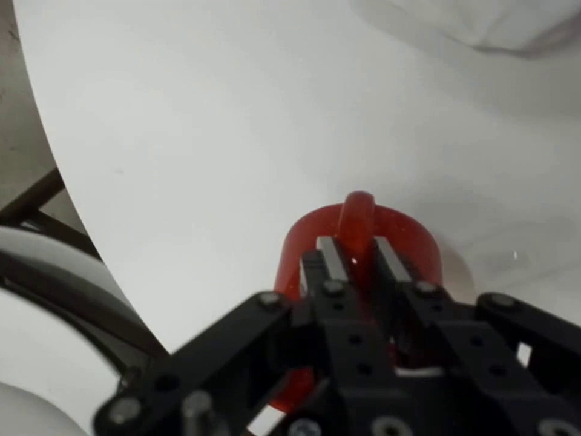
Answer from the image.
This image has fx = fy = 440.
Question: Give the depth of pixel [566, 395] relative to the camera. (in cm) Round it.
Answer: 11

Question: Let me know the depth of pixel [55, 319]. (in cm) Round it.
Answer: 77

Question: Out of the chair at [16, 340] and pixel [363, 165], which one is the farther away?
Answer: chair at [16, 340]

